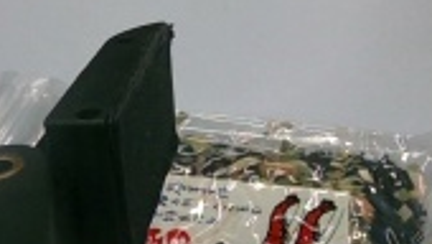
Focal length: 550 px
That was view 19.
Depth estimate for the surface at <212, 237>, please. 22.8 centimetres
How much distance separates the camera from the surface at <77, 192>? 8.3 centimetres
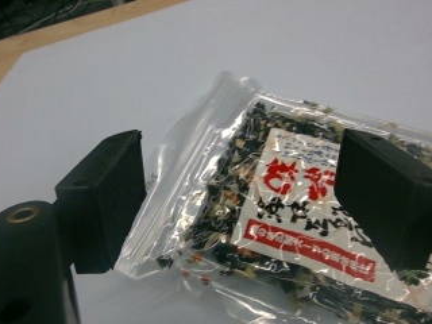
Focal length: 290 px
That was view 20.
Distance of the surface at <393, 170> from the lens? 8.0 centimetres
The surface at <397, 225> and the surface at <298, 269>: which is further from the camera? the surface at <298, 269>
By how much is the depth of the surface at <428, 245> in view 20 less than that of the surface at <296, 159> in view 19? 17.9 centimetres
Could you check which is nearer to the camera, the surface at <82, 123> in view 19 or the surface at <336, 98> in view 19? the surface at <82, 123> in view 19
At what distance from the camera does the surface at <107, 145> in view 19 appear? 8.0 centimetres
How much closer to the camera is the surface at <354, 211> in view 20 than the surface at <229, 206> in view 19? 14.0 centimetres
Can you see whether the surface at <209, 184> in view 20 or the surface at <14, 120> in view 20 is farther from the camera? the surface at <14, 120> in view 20
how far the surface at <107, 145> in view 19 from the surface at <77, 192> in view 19 0.9 centimetres
